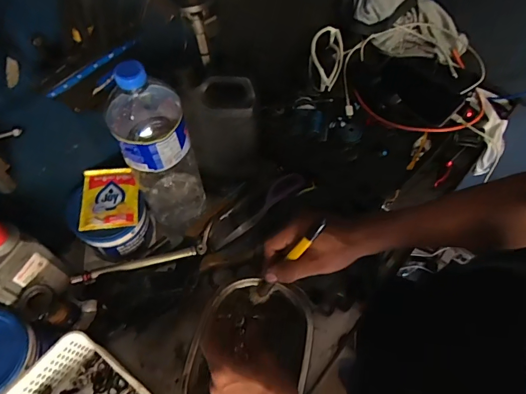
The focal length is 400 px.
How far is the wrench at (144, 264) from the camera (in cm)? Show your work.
Opposite edges: (70, 282), (203, 247)
Actual span across the line of sight ~ 20.8 cm
Span in pixels = sqrt((203 - 70)**2 + (282 - 247)**2) = 138 px
Depth = focal length * actual span / span in pixels = 400 * 20.8 / 138 = 60.3 cm
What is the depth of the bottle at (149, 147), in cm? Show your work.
Opposite edges: (118, 63), (196, 218)
Actual span across the line of sight ~ 23.6 cm
Span in pixels = sqrt((196 - 118)**2 + (218 - 63)**2) = 174 px
Depth = focal length * actual span / span in pixels = 400 * 23.6 / 174 = 54.3 cm
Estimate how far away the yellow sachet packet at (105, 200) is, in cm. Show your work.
Opposite edges: (108, 168), (108, 229)
Actual span across the line of sight ~ 8.7 cm
Span in pixels = 229 - 168 = 61 px
Depth = focal length * actual span / span in pixels = 400 * 8.7 / 61 = 57.0 cm
